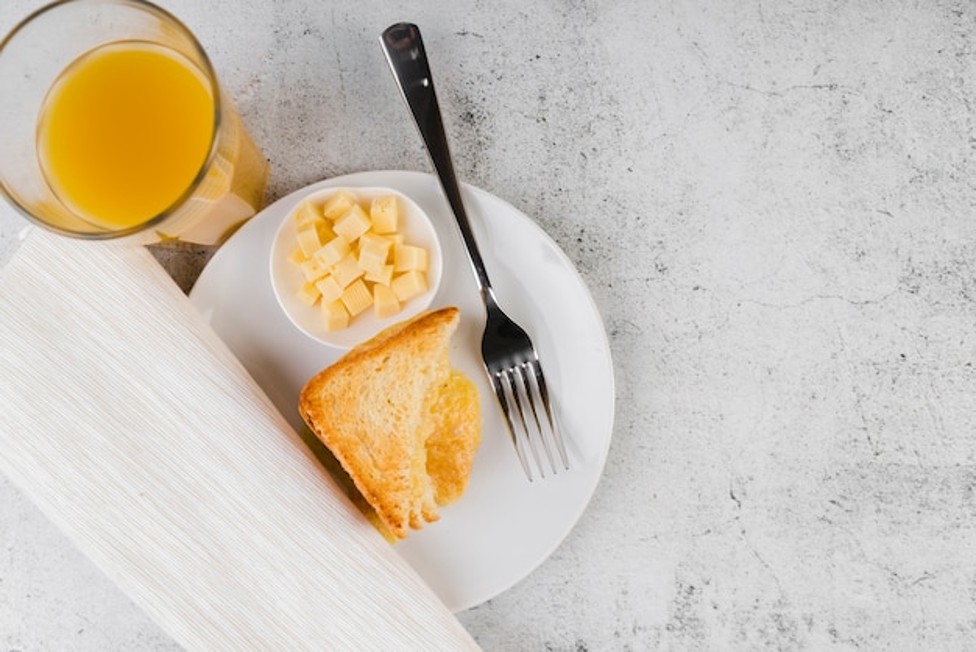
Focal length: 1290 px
1. What width must the gripper clear to close on the toast at x=399, y=420 (cm)? Number only.
6.9
2. Set the gripper width for the white plate at x=530, y=297: how wide is it (cm)? Number only.
18.3
3. How broad is the small white bowl at x=367, y=318 (cm)? Number only.
7.1
4. What is the longest measurement of the fork at x=499, y=326 (cm)? Number only.
20.0
5. From the fork at x=499, y=326, how far is the white plate at x=530, y=297 (cm)? Number only.
1.9
